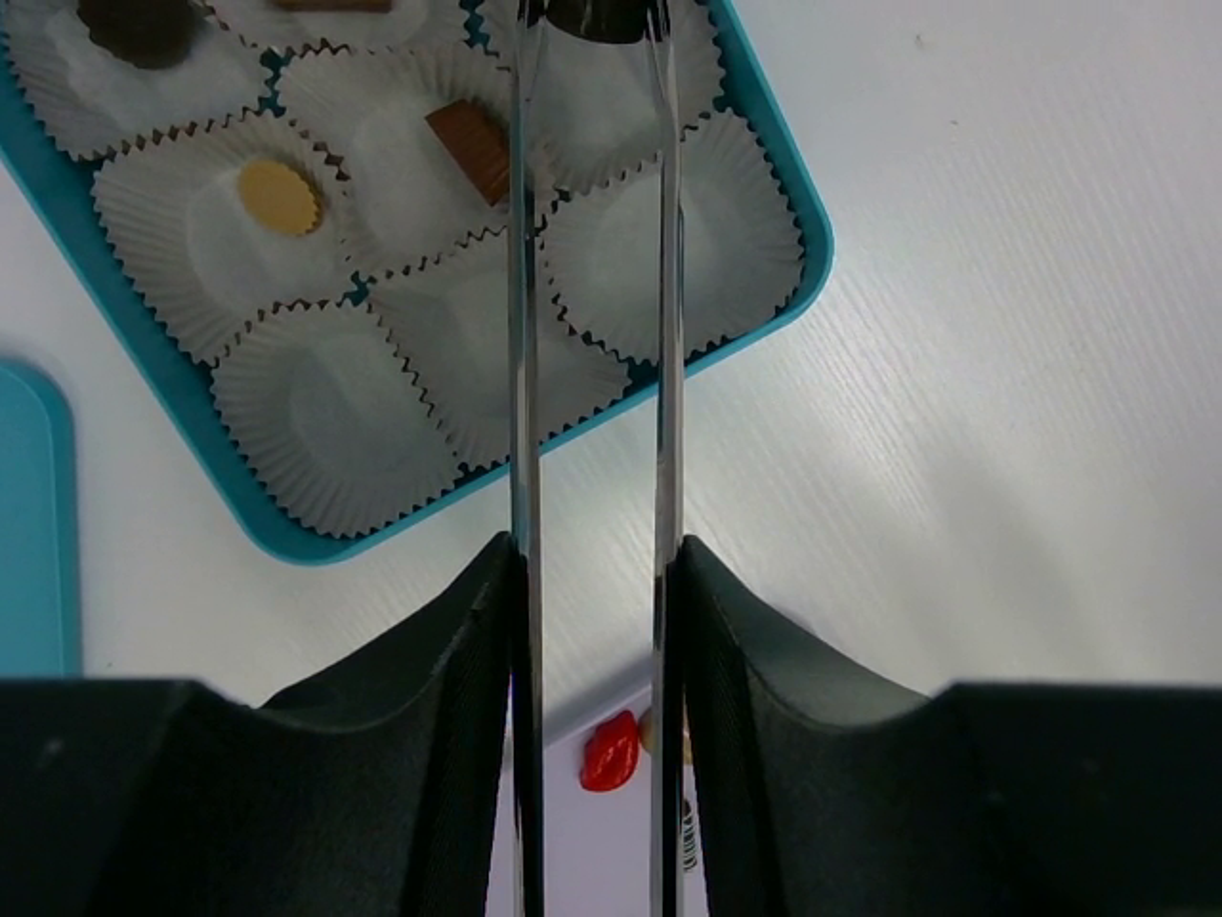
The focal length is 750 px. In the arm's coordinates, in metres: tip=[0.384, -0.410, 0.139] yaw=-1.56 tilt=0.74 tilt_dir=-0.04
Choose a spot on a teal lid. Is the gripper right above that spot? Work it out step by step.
Teal lid: pixel (41, 597)
Going straight down, the gripper lands at: (584, 469)
Offset right in the image ≈ -0.192 m
Offset up in the image ≈ -0.043 m
Image right, in the arm's axes = (cos(yaw), sin(yaw)) = (cos(-1.56), sin(-1.56)) = (0.011, -1.000)
Image up, in the arm's axes = (-sin(yaw), cos(yaw)) = (1.000, 0.011)
Move = offset right × image right + offset up × image up = -0.192 × (0.011, -1.000) + (-0.043) × (1.000, 0.011) = (-0.045, 0.192) m
New position = tip + move = (0.384, -0.410) + (-0.045, 0.192) = (0.339, -0.218) m
Length of the move = √((-0.045)² + 0.192²) = 0.197 m
Lined up (within 0.02 m)? 0.197 ≥ 0.02, so no
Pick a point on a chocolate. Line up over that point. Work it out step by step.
Chocolate: pixel (146, 33)
Going straight down, the gripper lands at: (584, 469)
Offset right in the image ≈ -0.126 m
Offset up in the image ≈ 0.132 m
Image right, in the arm's axes = (cos(yaw), sin(yaw)) = (cos(-1.56), sin(-1.56)) = (0.011, -1.000)
Image up, in the arm's axes = (-sin(yaw), cos(yaw)) = (1.000, 0.011)
Move = offset right × image right + offset up × image up = -0.126 × (0.011, -1.000) + 0.132 × (1.000, 0.011) = (0.131, 0.127) m
New position = tip + move = (0.384, -0.410) + (0.131, 0.127) = (0.515, -0.283) m
Length of the move = √(0.131² + 0.127²) = 0.182 m
Lined up to begin with (within 0.02 m)? 0.182 ≥ 0.02, so no
